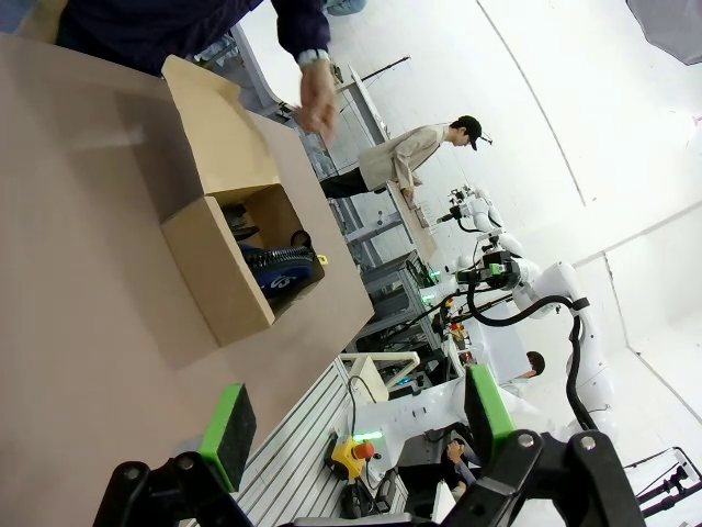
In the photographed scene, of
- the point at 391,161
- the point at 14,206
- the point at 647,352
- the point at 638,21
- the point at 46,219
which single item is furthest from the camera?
the point at 647,352

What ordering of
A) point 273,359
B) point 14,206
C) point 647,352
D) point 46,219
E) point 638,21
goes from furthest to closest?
point 647,352, point 638,21, point 273,359, point 46,219, point 14,206

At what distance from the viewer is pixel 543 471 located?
0.09 metres

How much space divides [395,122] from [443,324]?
255.0 centimetres

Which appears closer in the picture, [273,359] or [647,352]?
[273,359]

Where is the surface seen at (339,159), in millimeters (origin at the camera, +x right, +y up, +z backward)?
(-130, 1202, -4250)

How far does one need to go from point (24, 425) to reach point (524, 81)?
460.2 cm

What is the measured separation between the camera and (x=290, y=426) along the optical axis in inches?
31.07

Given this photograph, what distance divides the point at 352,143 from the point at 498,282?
3.53m

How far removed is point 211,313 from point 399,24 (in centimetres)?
454.6

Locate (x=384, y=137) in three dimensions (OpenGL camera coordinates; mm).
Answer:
(286, 1137, -3307)

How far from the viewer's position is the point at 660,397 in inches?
105.23

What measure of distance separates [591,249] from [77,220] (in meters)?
4.54

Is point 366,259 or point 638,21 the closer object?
point 638,21

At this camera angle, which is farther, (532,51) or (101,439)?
(532,51)

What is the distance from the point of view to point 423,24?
3.87 meters

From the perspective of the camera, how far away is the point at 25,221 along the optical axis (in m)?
0.29

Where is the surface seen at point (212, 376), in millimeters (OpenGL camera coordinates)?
(-175, -134, -467)

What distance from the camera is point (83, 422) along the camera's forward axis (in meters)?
0.28

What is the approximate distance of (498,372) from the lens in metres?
2.50

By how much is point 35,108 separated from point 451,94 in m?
4.30

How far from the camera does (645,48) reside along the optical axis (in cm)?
307.6

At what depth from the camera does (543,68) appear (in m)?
3.58
